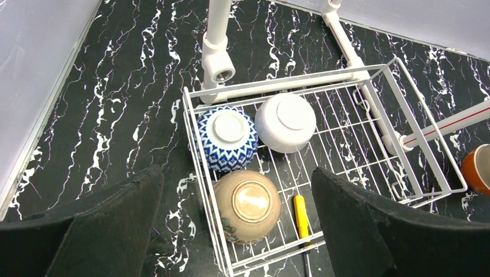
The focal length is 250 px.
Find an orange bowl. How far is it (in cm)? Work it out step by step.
Location: (475, 167)
Edge pixels: (475, 149), (475, 189)
Apparent span = 189 - 149 = 40 px
True span ≈ 8.7 cm
Depth = focal length * true span / apparent span = 250 * 8.7 / 40 = 54.4 cm
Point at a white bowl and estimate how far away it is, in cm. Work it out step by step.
Location: (285, 116)
Edge pixels: (265, 102), (307, 144)
Apparent span = sqrt((307 - 265)^2 + (144 - 102)^2) = 59 px
True span ≈ 10.1 cm
Depth = focal length * true span / apparent span = 250 * 10.1 / 59 = 42.8 cm
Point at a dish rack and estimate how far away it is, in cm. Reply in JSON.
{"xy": [346, 149], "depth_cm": 52.8}
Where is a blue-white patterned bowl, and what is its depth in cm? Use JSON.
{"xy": [225, 124], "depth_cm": 38.0}
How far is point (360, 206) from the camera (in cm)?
8.9
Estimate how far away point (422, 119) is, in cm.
60.1
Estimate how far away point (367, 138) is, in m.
0.547
